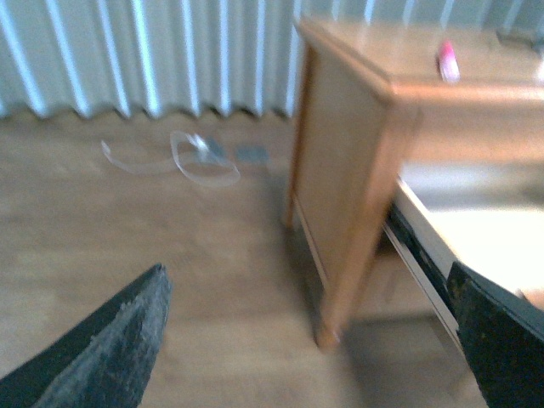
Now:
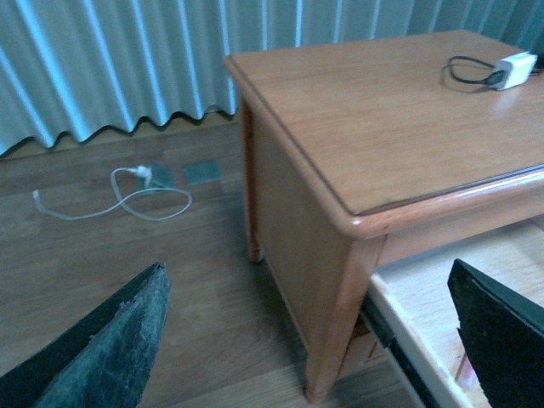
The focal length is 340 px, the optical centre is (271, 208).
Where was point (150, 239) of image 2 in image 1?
[196, 196]
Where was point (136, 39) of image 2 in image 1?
[217, 32]
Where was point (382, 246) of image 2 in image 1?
[412, 134]
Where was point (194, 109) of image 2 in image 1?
[254, 103]
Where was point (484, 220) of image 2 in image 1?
[512, 144]
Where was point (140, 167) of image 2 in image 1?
[199, 141]
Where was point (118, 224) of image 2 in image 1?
[171, 181]
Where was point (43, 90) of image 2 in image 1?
[131, 65]
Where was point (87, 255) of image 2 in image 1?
[140, 199]
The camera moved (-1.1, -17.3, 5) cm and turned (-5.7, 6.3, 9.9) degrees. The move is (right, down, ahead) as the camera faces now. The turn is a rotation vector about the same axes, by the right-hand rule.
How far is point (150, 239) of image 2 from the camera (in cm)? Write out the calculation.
In image 1: (196, 196)
Lens distortion: small
Corrected for the turn = (196, 196) rotated by (5.7, -6.3, -9.9) degrees = (151, 178)
Shift in y = 178 - 239 = -61 px
Pixels from centre = 178 - 208 = -30 px
Depth = (focal length · move down - pixels from centre · move ahead) / shift = (340 · (-17.3) - (-30) · 5) / (-61) = (-5882 - (-150)) / (-61) = -5732 / (-61) = 94.0 cm
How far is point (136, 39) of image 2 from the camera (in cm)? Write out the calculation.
In image 1: (217, 32)
Lens distortion: small
Corrected for the turn = (217, 32) rotated by (5.7, -6.3, -9.9) degrees = (138, -3)
Shift in y = -3 - 39 = -42 px
Pixels from centre = -3 - 208 = -211 px
Depth = (focal length · move down - pixels from centre · move ahead) / shift = (340 · (-17.3) - (-211) · 5) / (-42) = (-5882 - (-1055)) / (-42) = -4827 / (-42) = 114.9 cm
